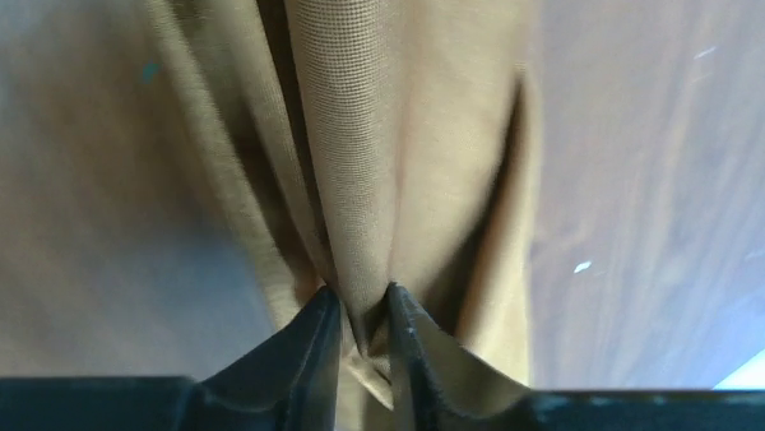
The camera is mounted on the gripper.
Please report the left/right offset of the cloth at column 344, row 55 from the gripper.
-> left 0.003m
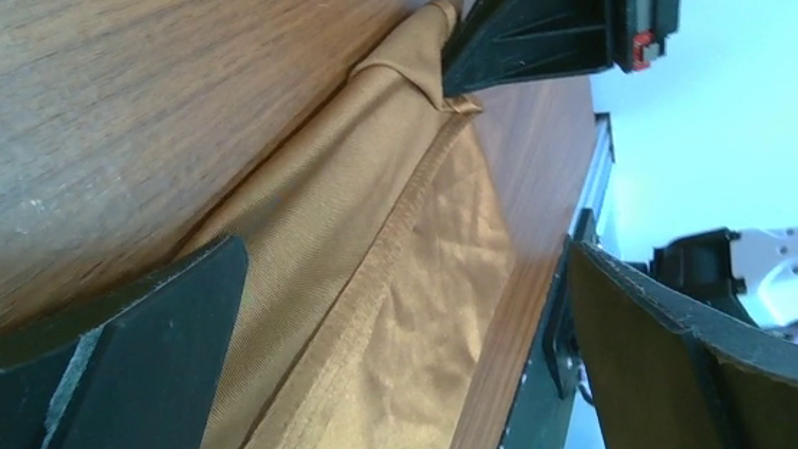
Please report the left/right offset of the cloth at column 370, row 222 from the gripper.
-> left 0.017m
